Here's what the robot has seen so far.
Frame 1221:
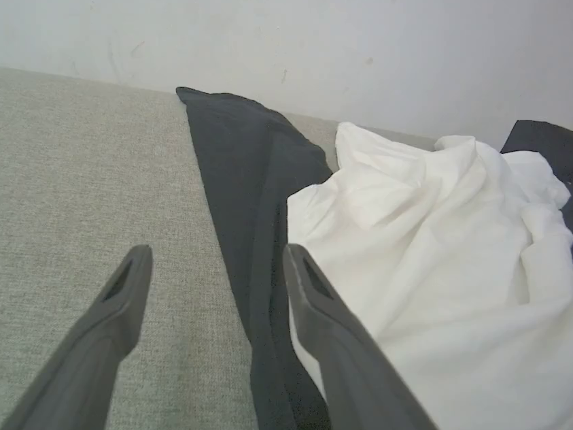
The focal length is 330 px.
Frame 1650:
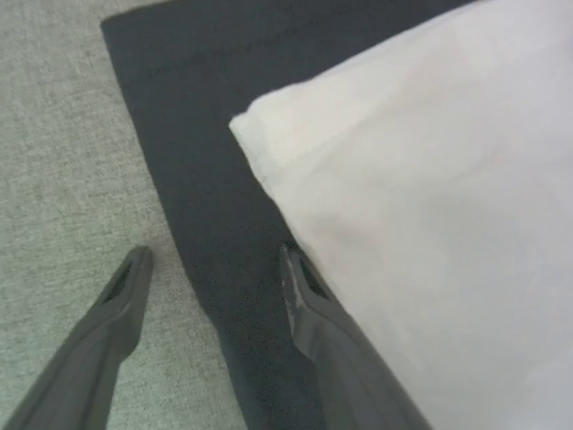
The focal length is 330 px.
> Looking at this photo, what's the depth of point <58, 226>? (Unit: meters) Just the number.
0.094
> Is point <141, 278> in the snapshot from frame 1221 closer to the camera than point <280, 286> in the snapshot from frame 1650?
Yes.
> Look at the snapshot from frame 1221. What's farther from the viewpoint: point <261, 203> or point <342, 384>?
point <261, 203>
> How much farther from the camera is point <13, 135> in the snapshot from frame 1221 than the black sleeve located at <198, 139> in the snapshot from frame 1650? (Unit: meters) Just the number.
0.124
